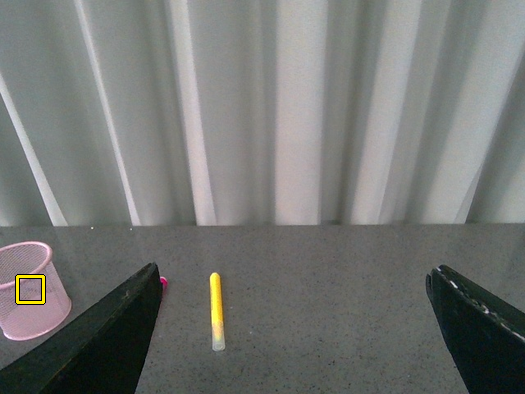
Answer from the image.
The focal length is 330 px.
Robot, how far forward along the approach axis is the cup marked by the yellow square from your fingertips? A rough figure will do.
Around 8 inches
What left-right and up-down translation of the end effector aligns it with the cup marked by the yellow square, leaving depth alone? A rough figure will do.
Left: 11 inches, then down: 9 inches
